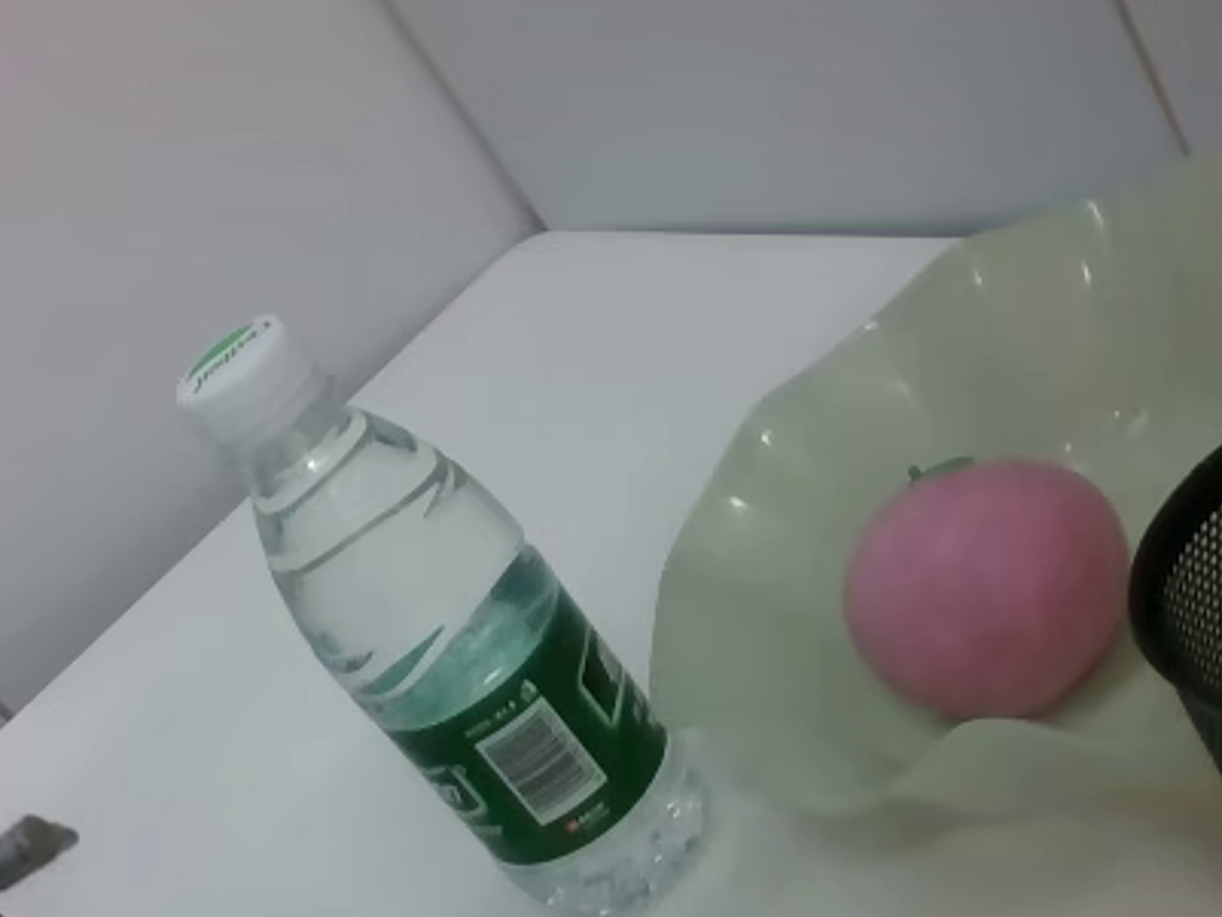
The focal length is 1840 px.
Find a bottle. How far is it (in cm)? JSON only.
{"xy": [419, 592], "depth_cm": 43.7}
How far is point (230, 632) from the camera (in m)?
0.769
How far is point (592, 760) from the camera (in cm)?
46.3
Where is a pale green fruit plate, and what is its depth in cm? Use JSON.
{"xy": [1104, 336], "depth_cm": 50.2}
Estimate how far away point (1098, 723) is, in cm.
43.8
